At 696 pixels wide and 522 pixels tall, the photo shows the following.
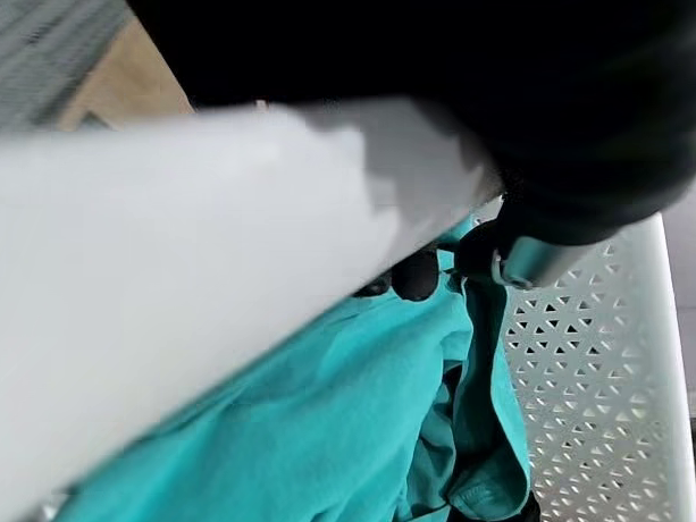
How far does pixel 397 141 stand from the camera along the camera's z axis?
6.3cm

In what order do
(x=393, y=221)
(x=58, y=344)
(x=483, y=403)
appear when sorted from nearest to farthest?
(x=58, y=344) → (x=393, y=221) → (x=483, y=403)

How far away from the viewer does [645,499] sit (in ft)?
0.756

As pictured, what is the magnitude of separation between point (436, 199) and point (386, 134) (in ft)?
0.061

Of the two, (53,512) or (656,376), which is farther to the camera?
(656,376)

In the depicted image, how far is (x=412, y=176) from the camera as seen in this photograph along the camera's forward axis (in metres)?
0.067

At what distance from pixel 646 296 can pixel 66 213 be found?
0.833 feet

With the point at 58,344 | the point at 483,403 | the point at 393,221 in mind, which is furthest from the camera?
the point at 483,403

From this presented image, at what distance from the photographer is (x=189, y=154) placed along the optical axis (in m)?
0.046

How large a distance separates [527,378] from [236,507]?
22.3 cm

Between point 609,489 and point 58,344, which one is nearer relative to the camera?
point 58,344

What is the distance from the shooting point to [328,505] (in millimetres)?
108

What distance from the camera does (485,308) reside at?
203mm

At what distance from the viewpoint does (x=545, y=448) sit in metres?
0.260

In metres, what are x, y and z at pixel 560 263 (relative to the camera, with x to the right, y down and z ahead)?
(0.051, 0.001, 0.085)

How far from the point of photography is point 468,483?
0.615 feet

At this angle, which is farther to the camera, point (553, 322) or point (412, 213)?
point (553, 322)

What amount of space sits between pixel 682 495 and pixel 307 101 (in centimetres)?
32.3

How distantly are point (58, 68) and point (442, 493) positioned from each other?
85.0cm

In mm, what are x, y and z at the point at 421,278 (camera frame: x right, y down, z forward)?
(24, 6, 114)

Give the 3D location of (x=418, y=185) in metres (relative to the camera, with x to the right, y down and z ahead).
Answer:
(0.014, -0.014, 0.069)

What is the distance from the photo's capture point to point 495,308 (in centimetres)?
20.1

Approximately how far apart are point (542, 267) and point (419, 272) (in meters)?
0.036
